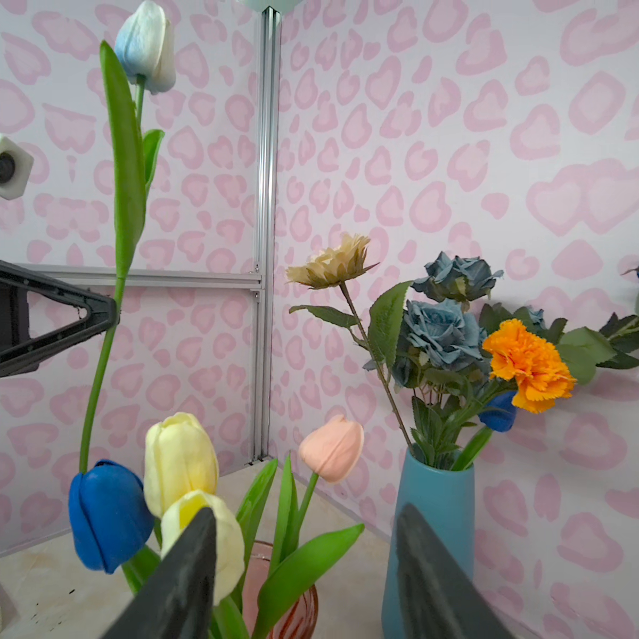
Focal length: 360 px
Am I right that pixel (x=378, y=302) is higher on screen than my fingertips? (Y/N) Y.
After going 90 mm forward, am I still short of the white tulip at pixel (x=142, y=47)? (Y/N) Y
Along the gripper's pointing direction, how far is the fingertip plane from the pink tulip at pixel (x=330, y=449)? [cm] Something like 11.4 cm.
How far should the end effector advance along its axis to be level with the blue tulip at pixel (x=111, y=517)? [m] Around 0.044 m to go.
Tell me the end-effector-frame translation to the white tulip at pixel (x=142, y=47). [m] The hand-frame displacement from the fingertips to the white tulip at pixel (x=142, y=47) is 0.091 m to the left, 0.127 m up and 0.190 m forward.
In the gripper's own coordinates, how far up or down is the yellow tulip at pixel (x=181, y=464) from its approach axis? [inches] The up/down move of the end effector in its own frame that lines it up with the yellow tulip at pixel (x=181, y=464) is 1.4 in down.
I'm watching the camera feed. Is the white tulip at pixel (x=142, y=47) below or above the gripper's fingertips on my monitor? In the frame, the white tulip at pixel (x=142, y=47) is above the gripper's fingertips.
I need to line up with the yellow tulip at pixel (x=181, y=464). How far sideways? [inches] My estimate is 2.1 in to the left.
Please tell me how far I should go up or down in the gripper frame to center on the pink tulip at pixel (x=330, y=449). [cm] The TCP, moving up or down in the end effector's frame to center on the pink tulip at pixel (x=330, y=449), needs to go 9.0 cm down.
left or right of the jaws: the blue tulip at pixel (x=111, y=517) It's left for the blue tulip at pixel (x=111, y=517).
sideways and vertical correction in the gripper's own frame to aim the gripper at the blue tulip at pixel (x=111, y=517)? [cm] The alignment correction needed for the blue tulip at pixel (x=111, y=517) in the end effector's frame is 8.5 cm to the left and 5.7 cm down.
